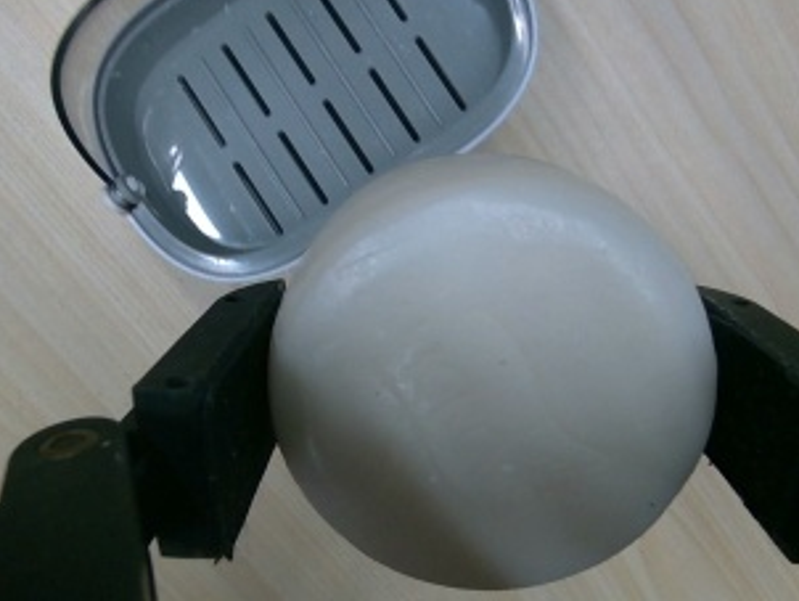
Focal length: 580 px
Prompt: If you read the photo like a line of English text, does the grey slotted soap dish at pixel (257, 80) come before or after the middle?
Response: before

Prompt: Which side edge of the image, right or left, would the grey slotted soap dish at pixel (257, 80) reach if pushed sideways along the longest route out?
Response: right

